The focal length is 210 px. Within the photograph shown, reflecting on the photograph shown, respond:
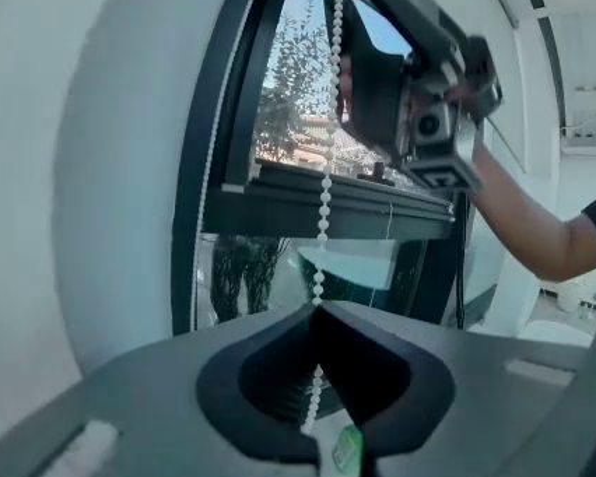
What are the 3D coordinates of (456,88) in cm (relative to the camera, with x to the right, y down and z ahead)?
(12.3, -11.2, 11.2)

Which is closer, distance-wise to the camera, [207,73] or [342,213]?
[207,73]

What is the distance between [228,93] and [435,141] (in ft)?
0.885

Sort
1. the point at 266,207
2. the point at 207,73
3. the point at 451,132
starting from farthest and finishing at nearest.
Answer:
the point at 266,207 → the point at 207,73 → the point at 451,132

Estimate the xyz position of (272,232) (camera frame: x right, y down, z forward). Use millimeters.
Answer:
(-41, -9, 335)

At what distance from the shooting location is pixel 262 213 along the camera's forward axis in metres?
0.319

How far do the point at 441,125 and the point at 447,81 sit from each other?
0.037m

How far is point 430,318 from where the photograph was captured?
719 millimetres

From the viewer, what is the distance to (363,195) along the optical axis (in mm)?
391

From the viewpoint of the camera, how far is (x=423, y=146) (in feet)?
0.452

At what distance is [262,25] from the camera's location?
22.6 cm

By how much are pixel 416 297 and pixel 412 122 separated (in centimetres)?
77.9

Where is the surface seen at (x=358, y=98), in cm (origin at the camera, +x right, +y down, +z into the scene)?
(4.8, -11.0, 14.0)

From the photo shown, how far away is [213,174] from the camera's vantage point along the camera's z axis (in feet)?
0.900

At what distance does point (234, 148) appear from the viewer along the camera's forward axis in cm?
27.2

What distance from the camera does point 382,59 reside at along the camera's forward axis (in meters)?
0.124

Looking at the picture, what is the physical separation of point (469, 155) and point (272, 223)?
0.271 m

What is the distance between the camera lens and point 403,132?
14.5cm

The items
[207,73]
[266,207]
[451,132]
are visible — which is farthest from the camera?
[266,207]

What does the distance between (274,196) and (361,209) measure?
0.582 ft

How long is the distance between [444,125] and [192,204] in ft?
0.878

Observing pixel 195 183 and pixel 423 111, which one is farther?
pixel 195 183

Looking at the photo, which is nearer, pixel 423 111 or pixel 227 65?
pixel 423 111
